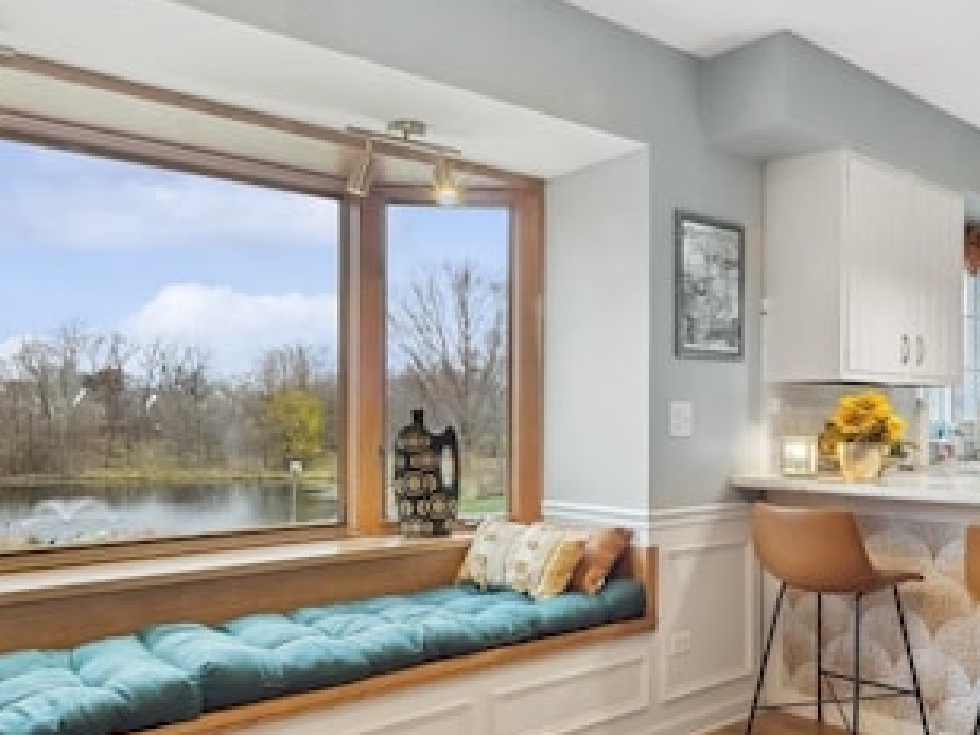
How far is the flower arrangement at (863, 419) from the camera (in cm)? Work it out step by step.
Opposite edges: (823, 427), (906, 427)
Real size: about 33.3 cm
Apparent size = 906 - 823 = 83 px
Focal length: about 880 px
Distance = focal length * real size / apparent size = 880 * 33.3 / 83 = 353.1 cm
